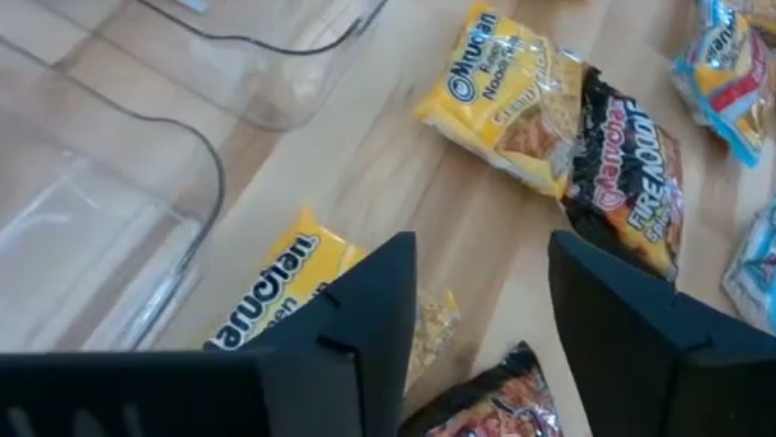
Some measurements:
Query: Splitting the image with a vertical line between the yellow packet at (309,257) and the yellow-orange Maruchan packet at (501,105), is the yellow-orange Maruchan packet at (501,105) in the right or left part?
Result: right
Query: If the items were listed from top to bottom as they appear in the image, would the yellow-orange Maruchan packet at (501,105) come after the yellow packet at (309,257)?
Result: no
Query: Reading the image from its top edge downward, does the yellow-orange Maruchan packet at (501,105) come before the yellow packet at (309,257)?
Result: yes
Query: If the yellow-orange Maruchan packet at (501,105) is towed to the right on screen, is it being pulled toward the yellow packet at (309,257)?
Result: no
